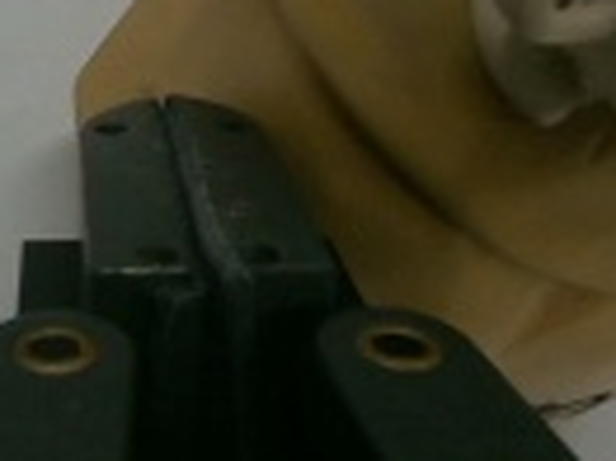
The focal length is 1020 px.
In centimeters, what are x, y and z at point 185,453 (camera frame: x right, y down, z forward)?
(-1.0, 1.7, 8.2)

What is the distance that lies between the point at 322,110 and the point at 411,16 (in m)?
0.014

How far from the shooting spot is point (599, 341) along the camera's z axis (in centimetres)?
10.0

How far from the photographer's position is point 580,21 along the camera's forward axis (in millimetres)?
70

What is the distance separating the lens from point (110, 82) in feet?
0.459

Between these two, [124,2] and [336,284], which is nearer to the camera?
[336,284]

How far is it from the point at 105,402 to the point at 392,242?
3.6cm

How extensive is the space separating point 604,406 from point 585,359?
0.216ft

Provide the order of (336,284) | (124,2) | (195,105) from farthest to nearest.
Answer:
(124,2)
(195,105)
(336,284)

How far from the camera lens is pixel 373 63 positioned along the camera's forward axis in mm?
86

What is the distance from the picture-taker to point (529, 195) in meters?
0.086

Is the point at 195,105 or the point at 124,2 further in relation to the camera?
the point at 124,2

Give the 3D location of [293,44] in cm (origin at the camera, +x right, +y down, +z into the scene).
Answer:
(-0.1, -1.7, 9.4)

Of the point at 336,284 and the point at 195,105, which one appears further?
the point at 195,105

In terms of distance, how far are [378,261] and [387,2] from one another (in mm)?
24

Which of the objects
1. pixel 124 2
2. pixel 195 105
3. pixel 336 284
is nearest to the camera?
pixel 336 284

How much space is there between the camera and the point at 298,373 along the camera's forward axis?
0.255ft

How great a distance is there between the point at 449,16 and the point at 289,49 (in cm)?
1.8

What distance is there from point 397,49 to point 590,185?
18 millimetres

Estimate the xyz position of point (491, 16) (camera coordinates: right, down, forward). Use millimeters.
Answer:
(13, -16, 78)

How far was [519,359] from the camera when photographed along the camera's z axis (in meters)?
0.101

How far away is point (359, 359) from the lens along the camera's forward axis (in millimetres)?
73

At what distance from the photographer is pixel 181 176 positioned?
0.304ft
